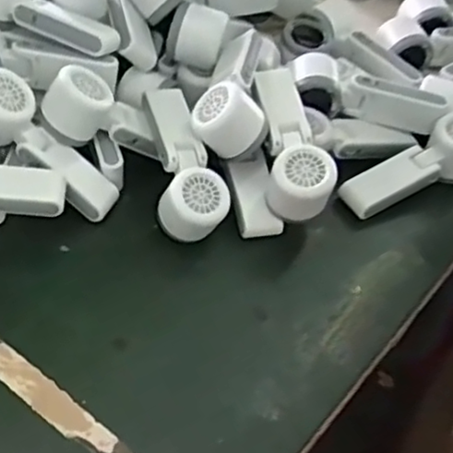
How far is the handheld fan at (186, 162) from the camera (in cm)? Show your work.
Edges: (179, 89), (195, 242)
Real size ~ 15.0 cm
Size in pixels = sqrt((195 - 179)**2 + (242 - 89)**2) = 154 px
Focal length ~ 650 px
Distance = focal length * real size / size in pixels = 650 * 15.0 / 154 = 63.3 cm
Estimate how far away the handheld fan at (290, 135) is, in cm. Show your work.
Edges: (286, 67), (303, 222)
Real size ~ 15.2 cm
Size in pixels = sqrt((303 - 286)**2 + (222 - 67)**2) = 156 px
Distance = focal length * real size / size in pixels = 650 * 15.2 / 156 = 63.3 cm
